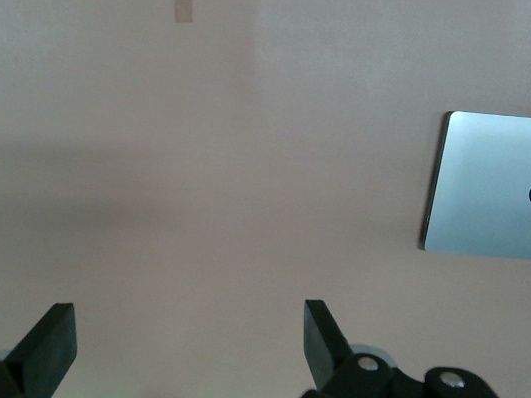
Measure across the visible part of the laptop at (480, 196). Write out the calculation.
Physical span ≈ 21.0 cm
Opposite edges: (476, 254), (486, 114)
Span in pixels = √((486 − 476)² + (254 − 114)²) = 140 px
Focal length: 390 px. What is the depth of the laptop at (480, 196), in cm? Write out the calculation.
Depth = focal length × physical span / span in pixels = 390 × 21.0 / 140 = 58.5 cm
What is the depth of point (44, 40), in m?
0.519
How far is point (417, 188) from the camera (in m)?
0.567
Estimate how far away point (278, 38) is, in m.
0.524
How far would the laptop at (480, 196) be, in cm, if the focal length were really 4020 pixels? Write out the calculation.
Depth = focal length × physical span / span in pixels = 4020 × 21.0 / 140 = 603.0 cm
